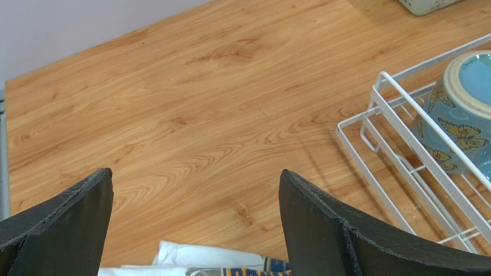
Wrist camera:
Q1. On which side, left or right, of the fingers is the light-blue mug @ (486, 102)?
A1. right

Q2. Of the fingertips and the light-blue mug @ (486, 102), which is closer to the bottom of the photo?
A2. the fingertips

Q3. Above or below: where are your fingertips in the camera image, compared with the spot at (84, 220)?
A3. above

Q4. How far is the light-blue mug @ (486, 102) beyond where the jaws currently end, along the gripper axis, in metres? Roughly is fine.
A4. 0.15

